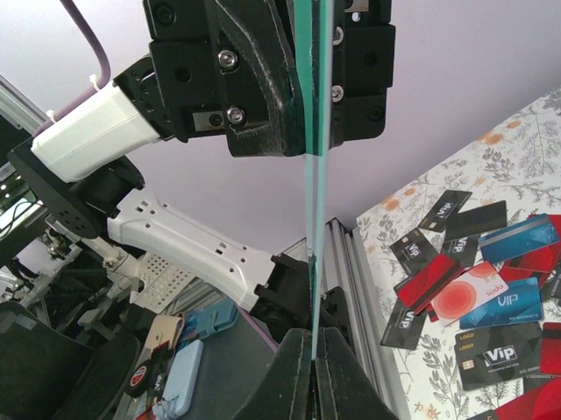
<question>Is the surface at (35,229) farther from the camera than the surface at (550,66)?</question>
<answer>yes</answer>
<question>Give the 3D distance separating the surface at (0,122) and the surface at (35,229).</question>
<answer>around 24.0 cm</answer>
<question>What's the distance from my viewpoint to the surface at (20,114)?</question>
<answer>around 69.0 cm</answer>
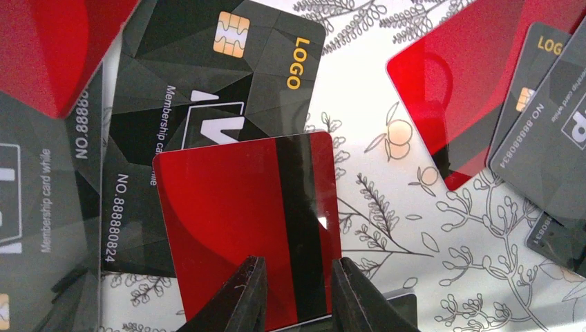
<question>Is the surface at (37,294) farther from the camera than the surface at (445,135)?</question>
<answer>no</answer>
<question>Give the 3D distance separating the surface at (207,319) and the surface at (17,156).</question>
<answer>around 6.7 cm</answer>
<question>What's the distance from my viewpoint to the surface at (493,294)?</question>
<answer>around 12.4 cm</answer>
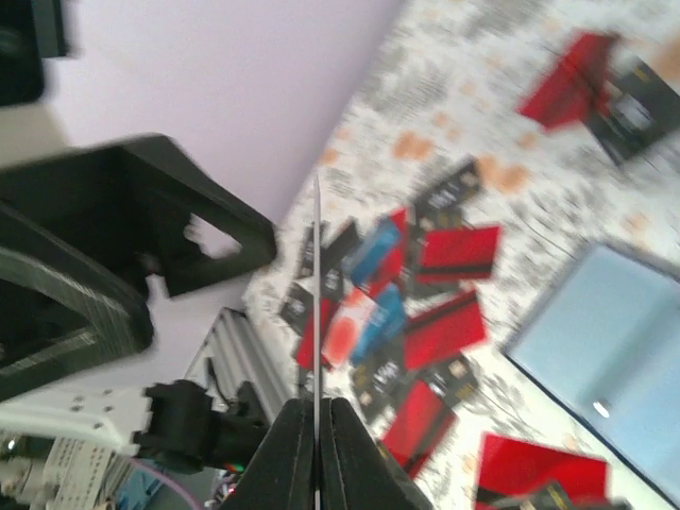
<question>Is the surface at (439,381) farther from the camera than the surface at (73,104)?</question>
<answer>no</answer>
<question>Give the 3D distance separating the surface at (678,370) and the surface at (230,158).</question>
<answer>around 63.0 cm</answer>
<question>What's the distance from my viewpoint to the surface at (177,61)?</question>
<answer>around 64.6 cm</answer>
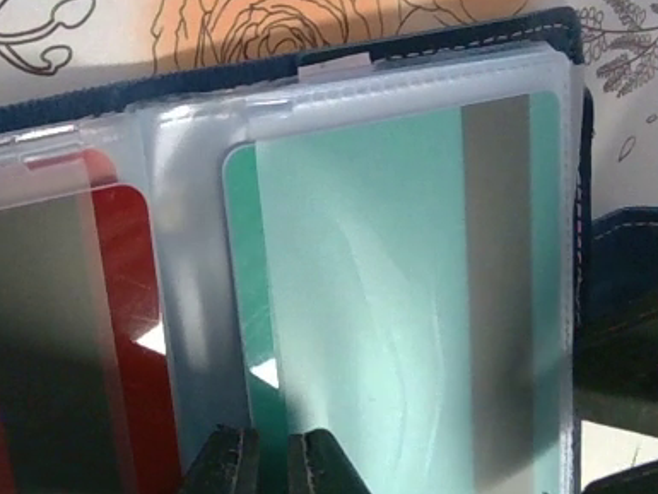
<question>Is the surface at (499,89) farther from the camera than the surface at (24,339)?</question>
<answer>yes</answer>
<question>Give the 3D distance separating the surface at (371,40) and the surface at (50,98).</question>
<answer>around 4.6 cm</answer>
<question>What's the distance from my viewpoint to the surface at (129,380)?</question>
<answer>around 8.4 cm</answer>
